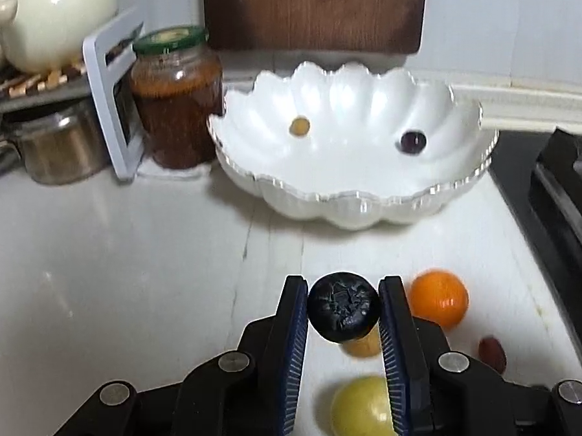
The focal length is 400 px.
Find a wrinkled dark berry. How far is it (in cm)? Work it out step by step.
Position in the image: (342, 306)
Edge pixels: (316, 281), (369, 333)
Apparent size = sqrt((369 - 316)**2 + (333 - 281)**2) = 74 px
Physical size ~ 2.2 cm
Distance from the camera = focal length * physical size / apparent size = 400 * 2.2 / 74 = 11.9 cm
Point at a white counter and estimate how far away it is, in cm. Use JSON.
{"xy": [54, 295], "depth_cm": 27.3}
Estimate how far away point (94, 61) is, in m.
0.303
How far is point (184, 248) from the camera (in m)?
0.332
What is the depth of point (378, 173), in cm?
42.2
